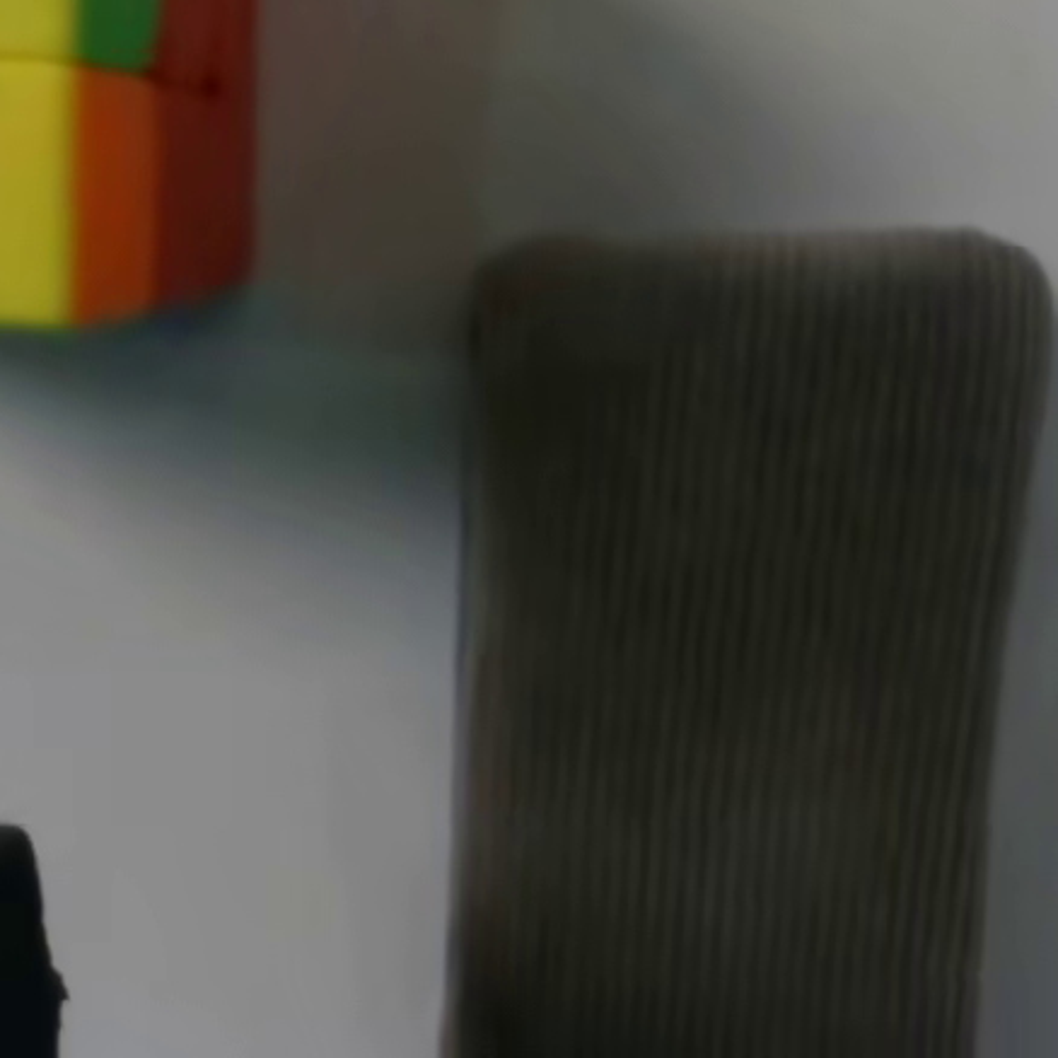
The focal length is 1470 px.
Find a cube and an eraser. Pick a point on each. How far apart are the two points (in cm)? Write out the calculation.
Cube: pixel (22, 102), depth: about 11.0 cm
Eraser: pixel (745, 626), depth: about 16.1 cm
Difference across the image: about 7.4 cm
Depth difference = 16.1 - 11.0 = 5.1 cm
Total distance = sqrt(difference across the image^2 + depth difference^2) = sqrt(7.4^2 + 5.1^2) = 9.0 cm
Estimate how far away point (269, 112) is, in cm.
16.6
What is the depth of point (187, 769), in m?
0.186
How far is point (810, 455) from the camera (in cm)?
15.7
